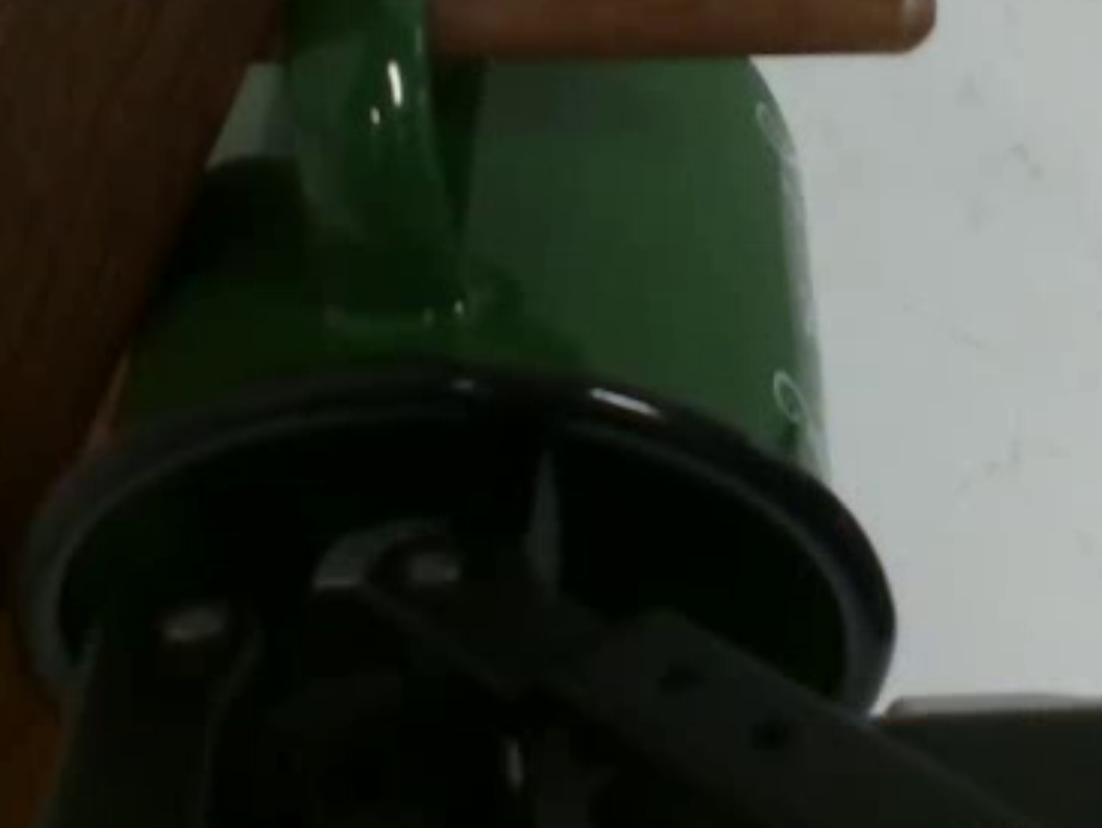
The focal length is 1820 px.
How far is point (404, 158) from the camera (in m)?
0.152
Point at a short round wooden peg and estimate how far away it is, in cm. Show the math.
Position in the image: (684, 7)
Edges: (432, 7), (934, 7)
Size in pixels = 934 - 432 = 502 px
True size ≈ 4.4 cm
Depth = focal length · true size / size in pixels = 1820 · 4.4 / 502 = 16.0 cm
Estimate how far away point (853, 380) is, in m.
0.339
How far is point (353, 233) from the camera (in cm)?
15.4
